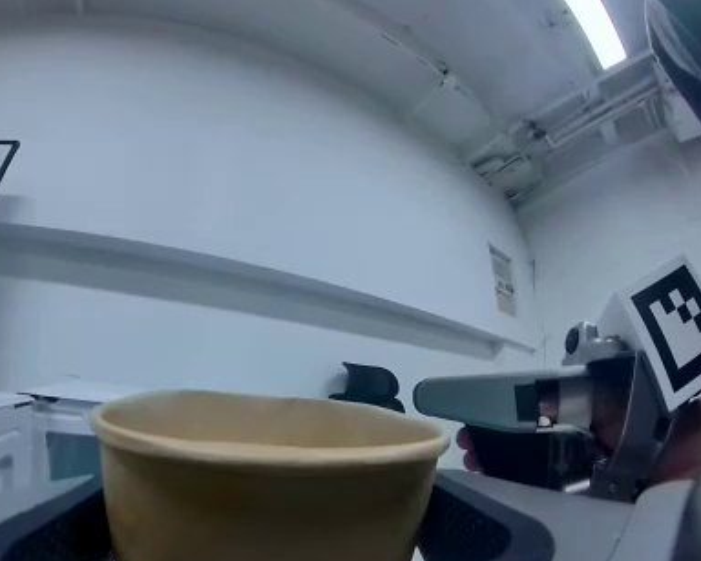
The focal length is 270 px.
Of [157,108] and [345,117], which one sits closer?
[157,108]

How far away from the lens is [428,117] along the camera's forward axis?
2256 mm

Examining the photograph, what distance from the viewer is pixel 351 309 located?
1.450 m

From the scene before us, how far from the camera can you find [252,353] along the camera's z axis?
3.500 feet

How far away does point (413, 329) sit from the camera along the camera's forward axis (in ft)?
5.569

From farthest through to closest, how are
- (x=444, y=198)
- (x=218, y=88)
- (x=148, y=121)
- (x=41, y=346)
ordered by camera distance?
(x=444, y=198) > (x=218, y=88) > (x=148, y=121) > (x=41, y=346)

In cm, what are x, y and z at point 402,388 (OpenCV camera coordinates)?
(31.6, 59.5, 152.1)

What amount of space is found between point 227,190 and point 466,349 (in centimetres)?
185.1

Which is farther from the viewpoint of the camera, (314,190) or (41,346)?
(314,190)

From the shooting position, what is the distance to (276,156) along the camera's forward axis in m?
1.288

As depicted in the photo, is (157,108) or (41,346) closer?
(41,346)

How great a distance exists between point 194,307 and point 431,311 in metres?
1.259

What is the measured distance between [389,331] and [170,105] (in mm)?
1605

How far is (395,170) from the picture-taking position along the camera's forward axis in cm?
182.6

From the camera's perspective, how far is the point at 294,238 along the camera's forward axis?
119.4 centimetres

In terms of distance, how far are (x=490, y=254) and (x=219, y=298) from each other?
6.970ft

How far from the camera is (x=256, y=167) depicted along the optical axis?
3.930 ft

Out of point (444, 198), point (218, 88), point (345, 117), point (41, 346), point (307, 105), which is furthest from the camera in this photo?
point (444, 198)

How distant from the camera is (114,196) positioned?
30.85 inches

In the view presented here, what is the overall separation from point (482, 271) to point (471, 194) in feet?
2.388

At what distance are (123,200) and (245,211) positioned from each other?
484 mm

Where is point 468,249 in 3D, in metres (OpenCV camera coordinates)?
(0.865, -0.241, 2.098)

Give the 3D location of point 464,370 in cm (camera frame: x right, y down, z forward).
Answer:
(83.8, 60.2, 193.2)
